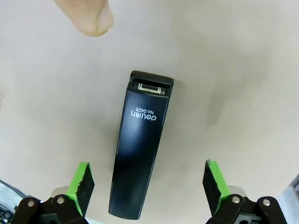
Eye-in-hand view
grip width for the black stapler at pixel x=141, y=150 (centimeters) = 2.7
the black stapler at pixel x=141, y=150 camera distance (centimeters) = 13.3
